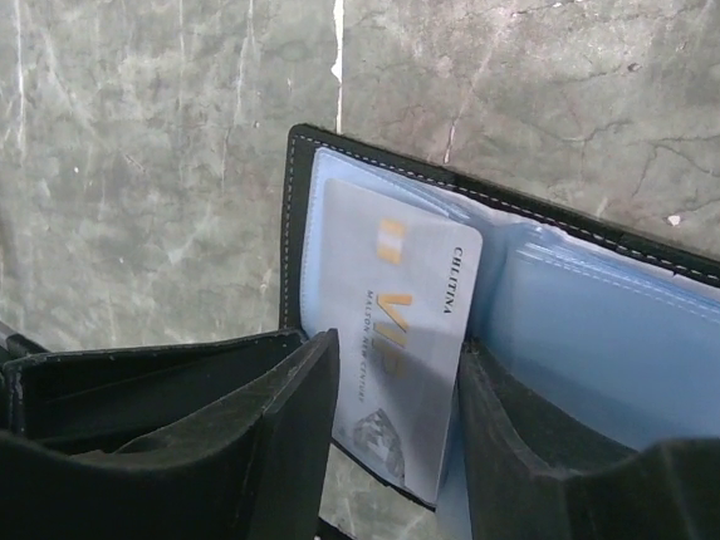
**Question:** Give me the range from the camera to the silver VIP card at (392, 280).
**Answer:** Estimated at 14.8 centimeters.

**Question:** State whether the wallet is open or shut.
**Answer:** The wallet is open.

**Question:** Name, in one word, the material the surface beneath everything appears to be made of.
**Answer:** Concrete

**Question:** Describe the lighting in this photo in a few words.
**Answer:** Dim and slightly uneven.

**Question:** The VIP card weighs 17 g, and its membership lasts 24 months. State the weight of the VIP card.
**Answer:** The VIP card weighs 17 g.

